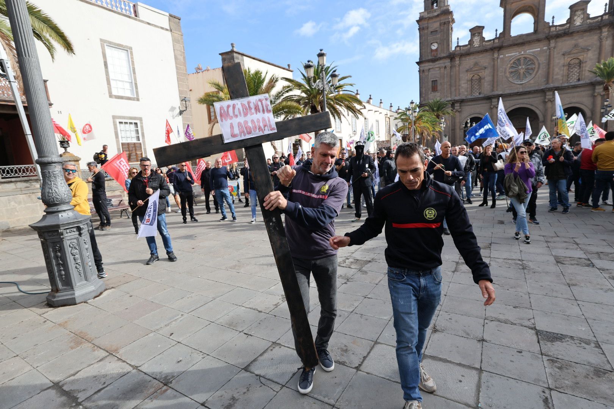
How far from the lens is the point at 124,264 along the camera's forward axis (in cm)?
624

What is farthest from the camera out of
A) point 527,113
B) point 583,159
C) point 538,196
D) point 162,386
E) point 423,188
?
point 527,113

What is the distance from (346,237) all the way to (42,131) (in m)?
4.52

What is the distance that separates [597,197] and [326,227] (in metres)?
10.3

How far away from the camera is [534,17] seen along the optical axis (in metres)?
42.6

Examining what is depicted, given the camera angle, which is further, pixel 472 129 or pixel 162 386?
pixel 472 129

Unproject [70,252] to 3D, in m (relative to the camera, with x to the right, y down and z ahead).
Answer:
(-3.30, 0.67, 4.43)

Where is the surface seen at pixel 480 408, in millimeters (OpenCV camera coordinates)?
(1260, 1486, 2312)

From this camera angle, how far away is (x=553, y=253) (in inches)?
224

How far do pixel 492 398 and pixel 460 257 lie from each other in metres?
3.55

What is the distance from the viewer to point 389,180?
948cm

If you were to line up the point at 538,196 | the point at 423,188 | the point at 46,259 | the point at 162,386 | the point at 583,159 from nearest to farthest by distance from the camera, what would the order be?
the point at 423,188
the point at 162,386
the point at 46,259
the point at 583,159
the point at 538,196

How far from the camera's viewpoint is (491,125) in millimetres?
9047

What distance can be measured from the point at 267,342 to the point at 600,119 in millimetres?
50971

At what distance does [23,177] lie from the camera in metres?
11.5

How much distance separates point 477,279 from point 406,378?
0.84m

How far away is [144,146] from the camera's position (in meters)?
17.4

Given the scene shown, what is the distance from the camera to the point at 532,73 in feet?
136

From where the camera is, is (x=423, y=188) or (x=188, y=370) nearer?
(x=423, y=188)

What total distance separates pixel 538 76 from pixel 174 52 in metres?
44.6

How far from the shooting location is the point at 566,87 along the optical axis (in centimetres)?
3906

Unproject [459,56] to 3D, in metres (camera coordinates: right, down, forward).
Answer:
(21.67, -20.97, 45.12)

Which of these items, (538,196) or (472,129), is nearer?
(472,129)
